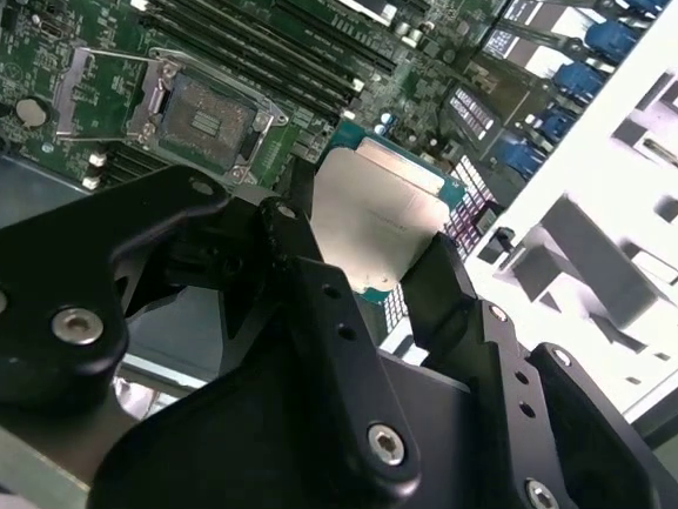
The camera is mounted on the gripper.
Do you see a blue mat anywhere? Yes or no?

No

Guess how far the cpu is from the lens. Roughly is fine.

Roughly 14 centimetres

